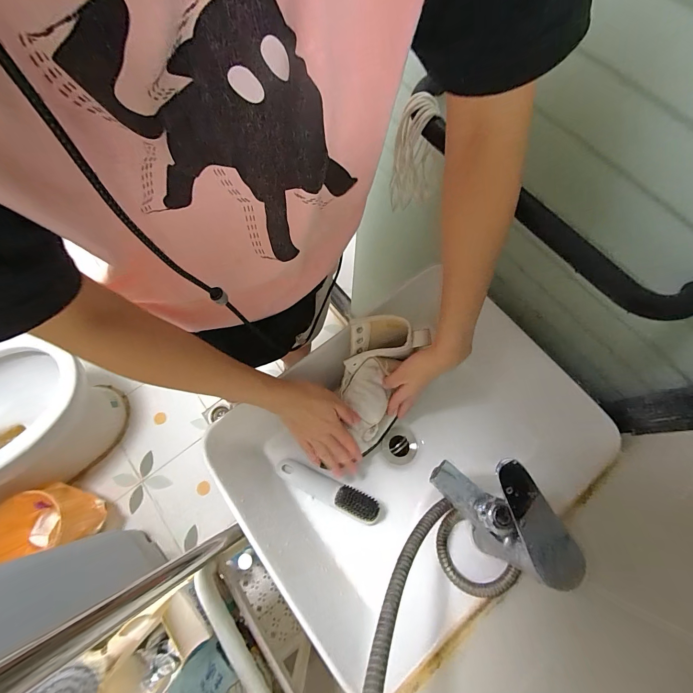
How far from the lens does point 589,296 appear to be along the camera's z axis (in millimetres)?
407

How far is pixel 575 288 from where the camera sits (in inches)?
16.46

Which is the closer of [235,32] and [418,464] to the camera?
[235,32]

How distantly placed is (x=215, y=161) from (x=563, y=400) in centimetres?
51.3

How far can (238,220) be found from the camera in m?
0.313

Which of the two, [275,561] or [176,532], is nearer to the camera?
[275,561]

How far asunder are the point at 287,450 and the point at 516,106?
1.636 ft

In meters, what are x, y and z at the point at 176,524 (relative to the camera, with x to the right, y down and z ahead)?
(-0.546, 0.570, 1.075)

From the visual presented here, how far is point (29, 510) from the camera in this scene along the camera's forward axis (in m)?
0.971

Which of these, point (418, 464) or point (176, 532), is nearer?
point (418, 464)

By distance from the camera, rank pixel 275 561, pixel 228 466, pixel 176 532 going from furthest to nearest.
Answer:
pixel 176 532, pixel 228 466, pixel 275 561

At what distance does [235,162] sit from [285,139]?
5.7 cm

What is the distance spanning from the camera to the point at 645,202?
0.308 m

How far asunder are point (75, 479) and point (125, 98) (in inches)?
50.81

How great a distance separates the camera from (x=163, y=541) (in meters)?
1.044

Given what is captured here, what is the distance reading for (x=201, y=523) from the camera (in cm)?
107.3

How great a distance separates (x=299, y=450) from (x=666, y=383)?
49.6 cm

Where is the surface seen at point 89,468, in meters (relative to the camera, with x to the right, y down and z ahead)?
(-0.853, 0.405, 1.112)

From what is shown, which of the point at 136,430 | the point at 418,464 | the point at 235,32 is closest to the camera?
the point at 235,32

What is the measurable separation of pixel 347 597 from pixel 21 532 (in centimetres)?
103.5

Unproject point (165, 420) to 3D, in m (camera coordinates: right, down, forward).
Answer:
(-0.637, 0.262, 1.182)

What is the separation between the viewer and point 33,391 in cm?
97.1

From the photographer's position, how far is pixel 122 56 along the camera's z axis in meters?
0.167
